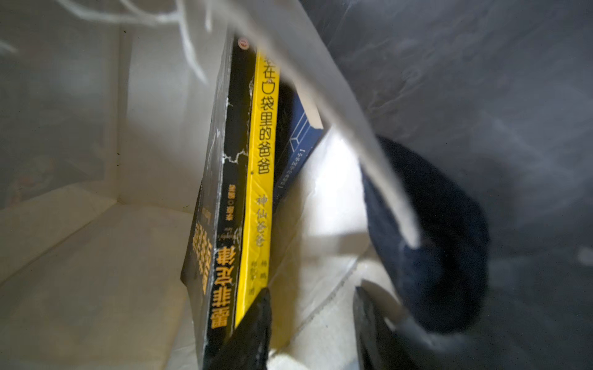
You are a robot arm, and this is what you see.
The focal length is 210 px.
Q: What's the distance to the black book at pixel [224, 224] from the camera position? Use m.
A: 0.101 m
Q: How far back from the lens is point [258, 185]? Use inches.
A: 4.2 in
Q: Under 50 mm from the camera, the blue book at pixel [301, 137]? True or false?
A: false
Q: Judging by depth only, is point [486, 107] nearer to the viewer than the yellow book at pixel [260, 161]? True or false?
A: true
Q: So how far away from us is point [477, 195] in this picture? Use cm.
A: 6.5 cm
